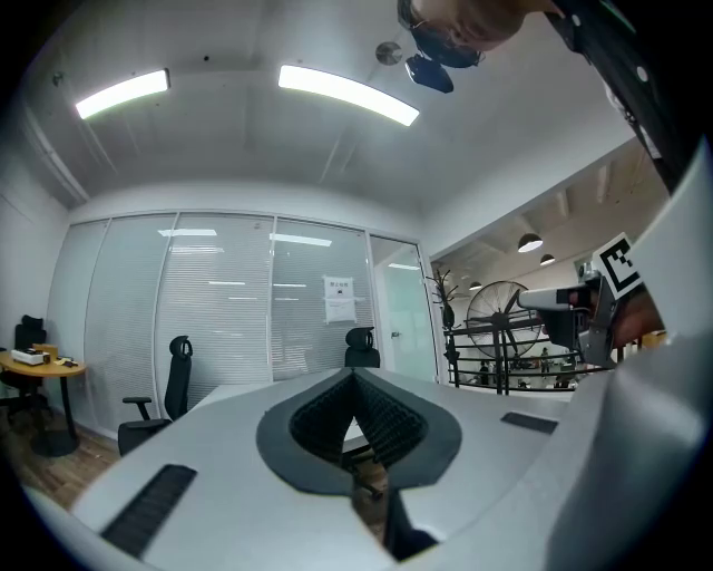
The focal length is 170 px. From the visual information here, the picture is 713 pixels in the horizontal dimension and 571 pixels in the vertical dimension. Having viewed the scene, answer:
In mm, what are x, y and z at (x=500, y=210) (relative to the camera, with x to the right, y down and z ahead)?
(1705, -865, 1491)

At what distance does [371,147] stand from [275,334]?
2.672 meters

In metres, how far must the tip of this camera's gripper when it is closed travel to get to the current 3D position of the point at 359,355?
1.169

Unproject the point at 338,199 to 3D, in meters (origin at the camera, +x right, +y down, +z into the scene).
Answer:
(-0.207, -1.118, 2.050)

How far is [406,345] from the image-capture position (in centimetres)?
195.3

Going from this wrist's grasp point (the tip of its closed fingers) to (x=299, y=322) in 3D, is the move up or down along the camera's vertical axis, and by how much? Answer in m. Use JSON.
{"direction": "down", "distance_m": 0.296}

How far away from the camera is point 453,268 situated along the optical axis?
3.089 m

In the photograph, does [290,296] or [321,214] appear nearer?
[290,296]

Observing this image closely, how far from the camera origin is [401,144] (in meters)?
1.964

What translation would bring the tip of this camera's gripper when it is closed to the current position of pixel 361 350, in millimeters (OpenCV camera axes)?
(47, 429, 1064)

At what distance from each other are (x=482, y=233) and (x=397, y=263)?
121.7cm

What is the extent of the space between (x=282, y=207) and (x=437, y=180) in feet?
8.025

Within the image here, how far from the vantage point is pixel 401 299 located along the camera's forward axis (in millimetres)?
2087

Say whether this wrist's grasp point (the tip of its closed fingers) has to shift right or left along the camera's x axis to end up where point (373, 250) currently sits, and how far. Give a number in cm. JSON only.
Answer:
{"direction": "right", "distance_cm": 24.2}

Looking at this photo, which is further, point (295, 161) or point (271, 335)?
point (295, 161)

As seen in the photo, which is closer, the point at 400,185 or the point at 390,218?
the point at 390,218

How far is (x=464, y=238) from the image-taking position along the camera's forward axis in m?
1.938

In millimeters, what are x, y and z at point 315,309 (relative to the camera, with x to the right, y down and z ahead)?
(-363, 237, 1563)

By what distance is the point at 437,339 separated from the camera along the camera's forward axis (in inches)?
82.55

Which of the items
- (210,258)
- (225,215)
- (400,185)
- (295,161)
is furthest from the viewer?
(400,185)

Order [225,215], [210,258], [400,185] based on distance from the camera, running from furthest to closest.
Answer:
[400,185]
[225,215]
[210,258]

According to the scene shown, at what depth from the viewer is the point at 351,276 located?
182.3 cm

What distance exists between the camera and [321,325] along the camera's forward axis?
154.4 cm

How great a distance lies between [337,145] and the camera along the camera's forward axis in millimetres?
1517

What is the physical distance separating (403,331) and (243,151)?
3.184 m

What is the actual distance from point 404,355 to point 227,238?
2.329m

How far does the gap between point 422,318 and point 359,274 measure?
1083mm
